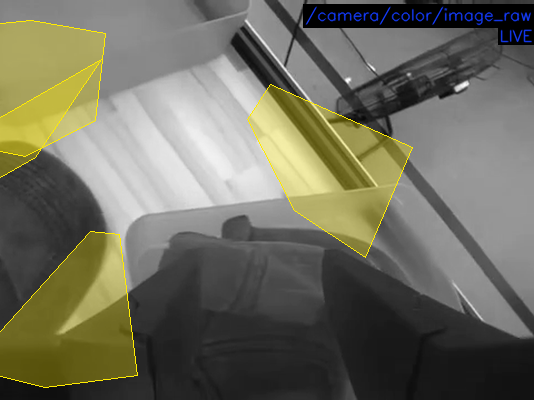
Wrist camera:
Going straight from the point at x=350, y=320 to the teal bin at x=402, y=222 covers 26.7 cm.
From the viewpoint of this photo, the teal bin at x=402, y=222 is 33.7 cm away.
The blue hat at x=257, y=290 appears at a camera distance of 20.6 cm.
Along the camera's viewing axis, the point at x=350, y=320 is 9.0 cm out.
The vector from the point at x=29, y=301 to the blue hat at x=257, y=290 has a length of 15.5 cm.
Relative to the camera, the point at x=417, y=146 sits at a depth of 178.6 cm.
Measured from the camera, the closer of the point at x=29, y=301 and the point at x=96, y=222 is the point at x=29, y=301.
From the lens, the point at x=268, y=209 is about 28.9 cm away.
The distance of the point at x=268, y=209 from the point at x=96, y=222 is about 13.3 cm.
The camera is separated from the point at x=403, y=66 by 140.4 cm.
